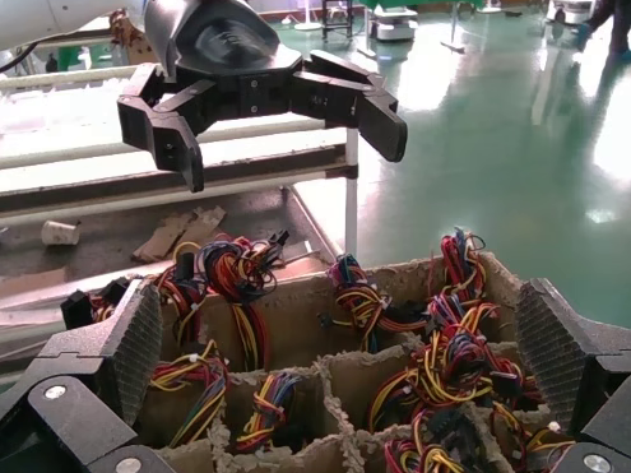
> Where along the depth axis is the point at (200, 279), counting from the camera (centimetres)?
47.2
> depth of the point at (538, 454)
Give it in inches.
14.6
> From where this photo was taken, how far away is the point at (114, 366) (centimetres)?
11.1
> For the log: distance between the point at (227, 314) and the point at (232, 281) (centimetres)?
4.9
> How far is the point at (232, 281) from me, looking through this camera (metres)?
0.471
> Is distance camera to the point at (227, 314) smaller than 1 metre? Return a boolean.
true
